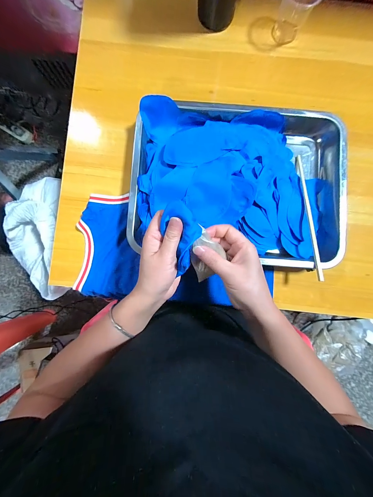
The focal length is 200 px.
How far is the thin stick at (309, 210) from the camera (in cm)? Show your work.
Edges: (297, 155), (321, 282)
Actual size ≈ 21.6 cm
Size in pixels = √((321 − 297)² + (282 − 155)²) = 129 px
Depth = focal length × actual size ÷ size in pixels = 200 × 21.6 ÷ 129 = 33.5 cm
